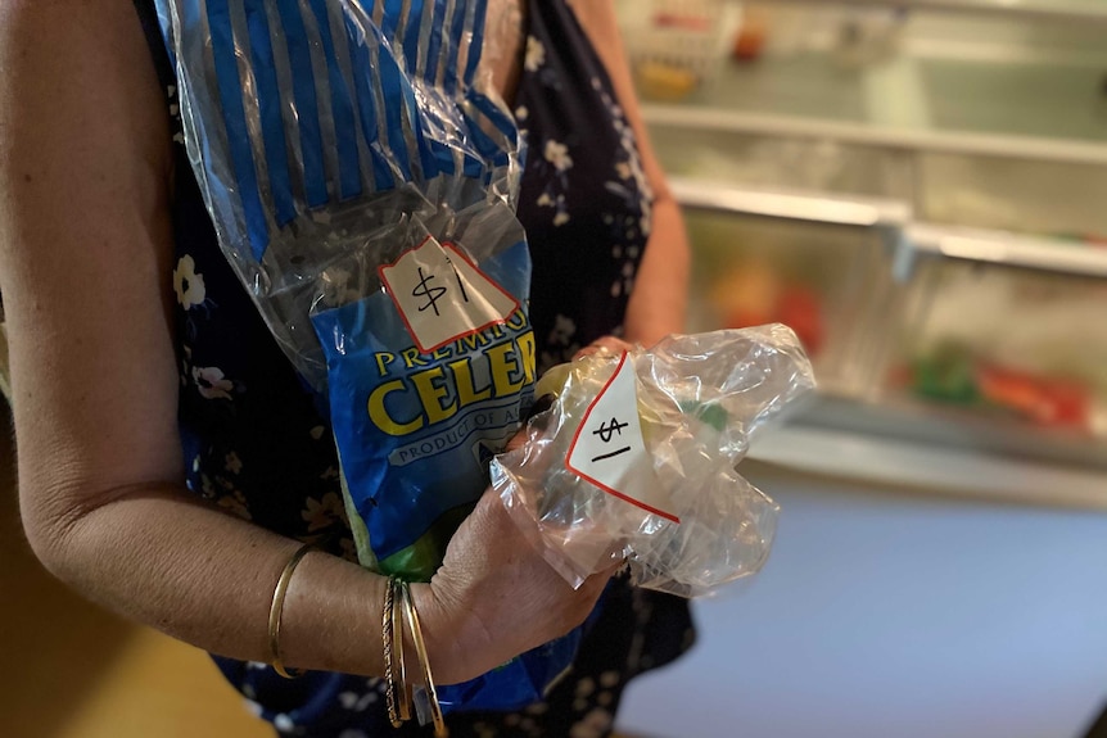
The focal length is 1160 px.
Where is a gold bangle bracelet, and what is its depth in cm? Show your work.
Location: (389, 650)
Edge pixels: (388, 578), (393, 727)
Span in the image = √((393 − 388)² + (727 − 578)²) = 149 px
Actual span ≈ 7.0 cm
Depth = focal length × actual span ÷ span in the image = 1160 × 7.0 ÷ 149 = 54.5 cm
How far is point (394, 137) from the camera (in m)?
0.558
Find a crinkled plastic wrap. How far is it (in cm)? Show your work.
Location: (656, 458)
Edge pixels: (536, 543), (805, 356)
Span in the image = √((805 − 536)² + (543 − 356)²) = 328 px
Actual span ≈ 15.7 cm
Depth = focal length × actual span ÷ span in the image = 1160 × 15.7 ÷ 328 = 55.5 cm
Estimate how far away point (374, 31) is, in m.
0.542
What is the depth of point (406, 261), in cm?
55.0
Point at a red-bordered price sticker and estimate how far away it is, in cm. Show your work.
Location: (618, 446)
Edge pixels: (604, 385), (635, 505)
Span in the image = √((635 − 604)² + (505 − 385)²) = 124 px
Actual span ≈ 5.7 cm
Depth = focal length × actual span ÷ span in the image = 1160 × 5.7 ÷ 124 = 53.3 cm
